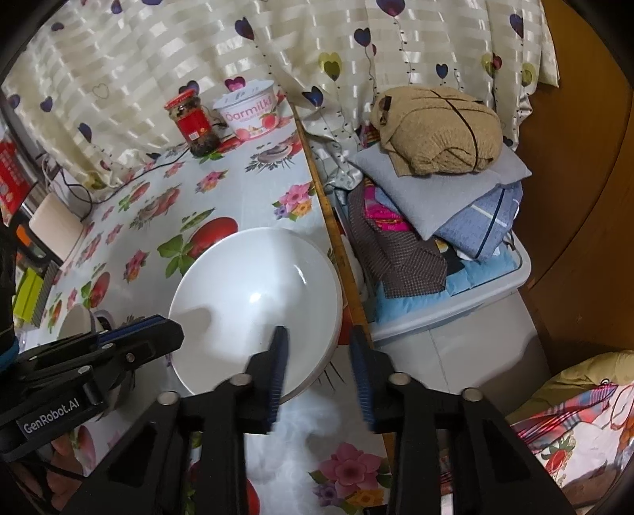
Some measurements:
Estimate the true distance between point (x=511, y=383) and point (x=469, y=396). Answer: 34.9 inches.
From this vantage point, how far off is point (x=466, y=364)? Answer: 26.2 inches.
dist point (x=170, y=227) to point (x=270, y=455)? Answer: 11.9 inches.
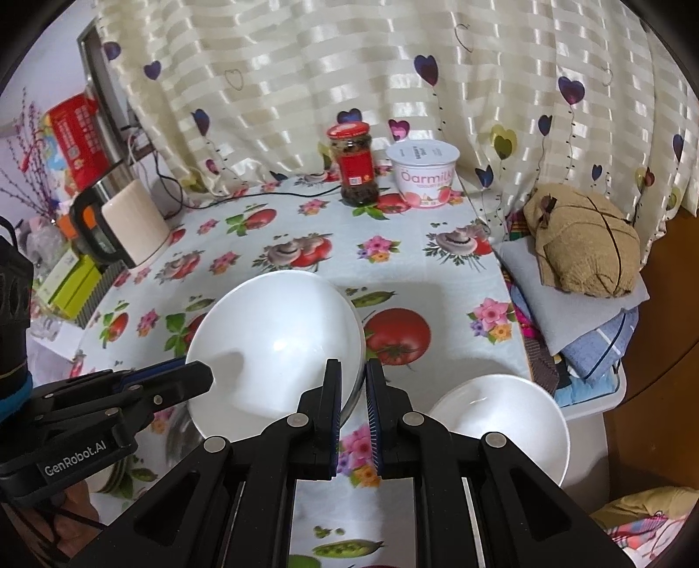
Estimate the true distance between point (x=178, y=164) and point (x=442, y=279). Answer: 23.2 inches.
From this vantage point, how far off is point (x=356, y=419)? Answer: 8.6 inches.
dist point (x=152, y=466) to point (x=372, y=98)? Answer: 25.2 inches.
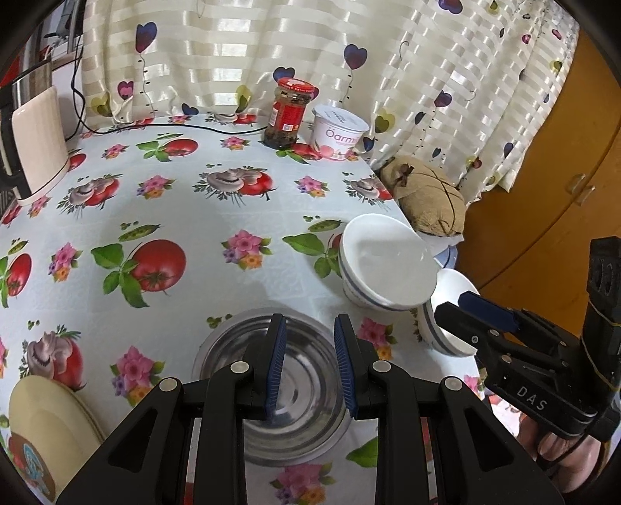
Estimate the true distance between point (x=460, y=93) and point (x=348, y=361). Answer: 32.8 inches.
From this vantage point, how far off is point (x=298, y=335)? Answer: 7.8 inches.
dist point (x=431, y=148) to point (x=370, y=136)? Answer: 13.8 inches.
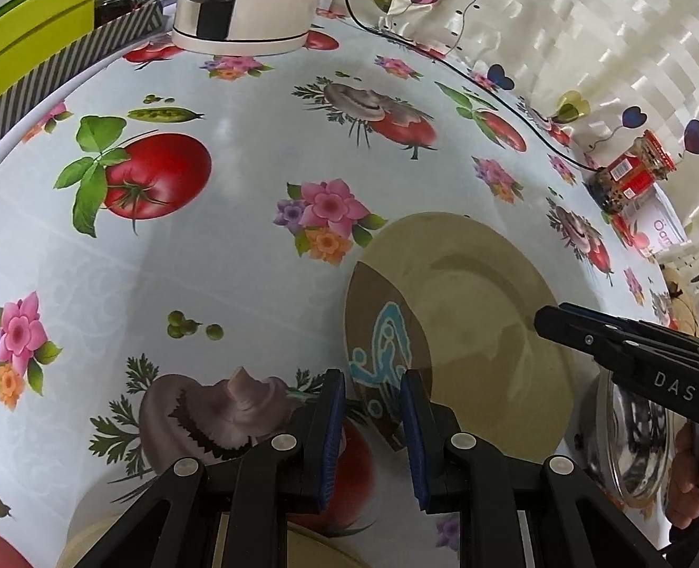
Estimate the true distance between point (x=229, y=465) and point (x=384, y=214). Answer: 6.0 inches.
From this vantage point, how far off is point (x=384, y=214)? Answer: 7.3 inches.
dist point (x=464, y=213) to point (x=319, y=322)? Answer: 5.2 inches.
